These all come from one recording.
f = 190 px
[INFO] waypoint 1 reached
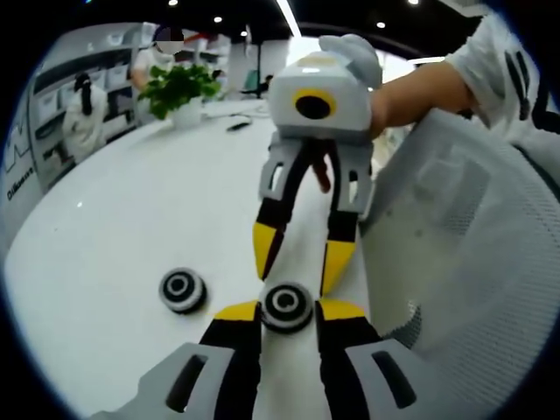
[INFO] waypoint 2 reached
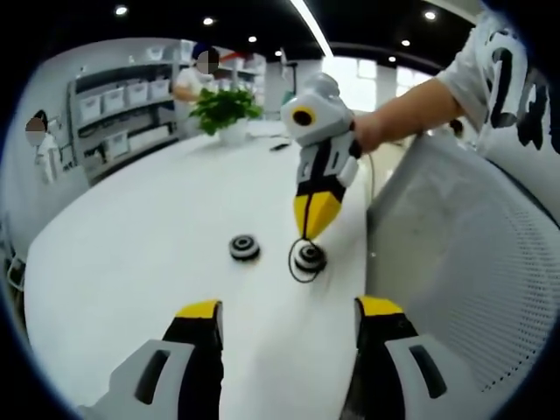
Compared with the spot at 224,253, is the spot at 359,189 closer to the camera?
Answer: No.
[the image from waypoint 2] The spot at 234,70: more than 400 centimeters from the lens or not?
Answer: No.
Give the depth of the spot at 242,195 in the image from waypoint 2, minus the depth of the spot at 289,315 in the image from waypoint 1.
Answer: 27.5 centimeters.
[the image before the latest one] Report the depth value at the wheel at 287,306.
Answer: 12.8 centimeters.
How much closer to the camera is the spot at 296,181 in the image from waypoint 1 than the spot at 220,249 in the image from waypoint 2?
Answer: 9.8 centimeters.
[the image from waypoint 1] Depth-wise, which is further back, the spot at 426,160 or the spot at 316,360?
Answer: The spot at 426,160.
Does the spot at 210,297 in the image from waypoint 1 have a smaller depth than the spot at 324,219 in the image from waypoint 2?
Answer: Yes.
